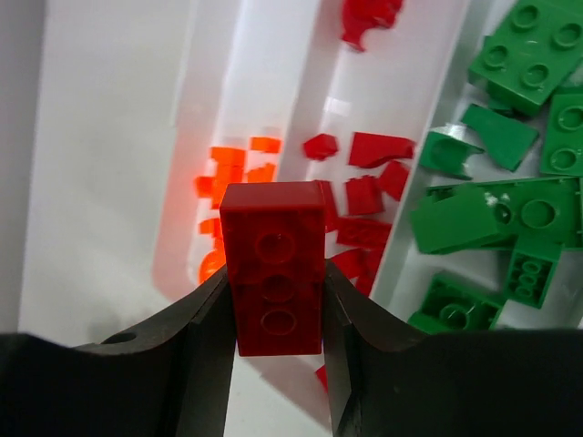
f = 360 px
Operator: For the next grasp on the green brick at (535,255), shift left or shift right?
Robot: Should be right.
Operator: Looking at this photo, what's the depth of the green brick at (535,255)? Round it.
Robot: Close to 0.14 m.
